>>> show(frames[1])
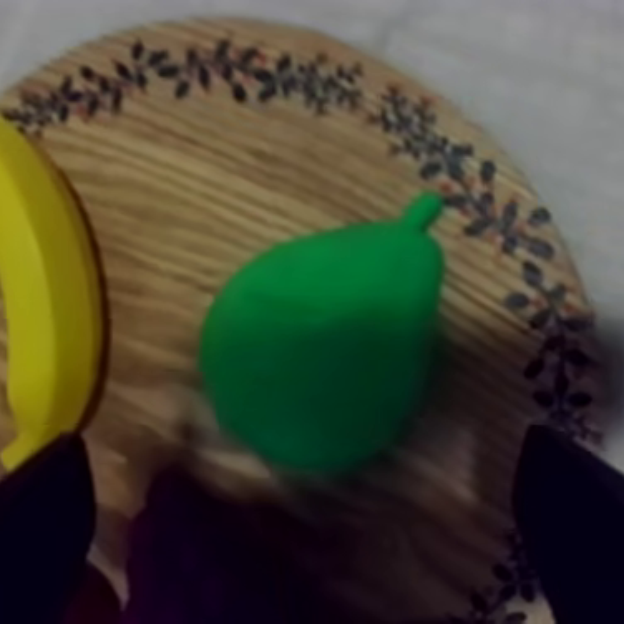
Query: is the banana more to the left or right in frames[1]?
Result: Left.
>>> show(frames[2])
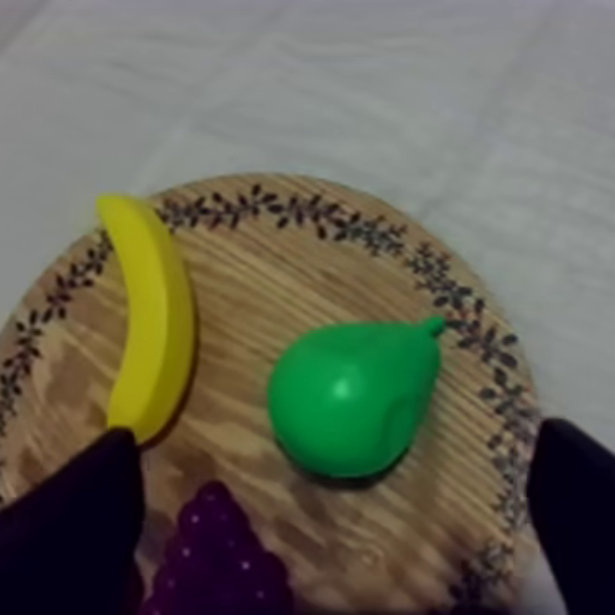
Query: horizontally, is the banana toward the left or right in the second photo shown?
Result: Left.
